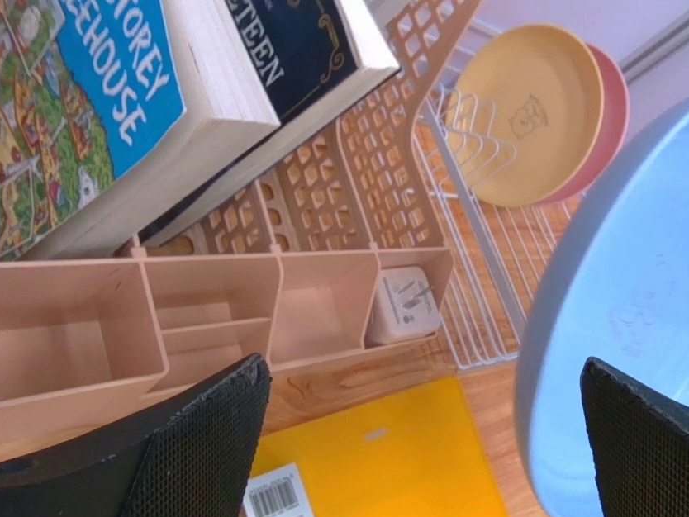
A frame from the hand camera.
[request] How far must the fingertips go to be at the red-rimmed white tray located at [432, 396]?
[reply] No red-rimmed white tray in this image
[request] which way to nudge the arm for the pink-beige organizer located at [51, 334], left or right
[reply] Left
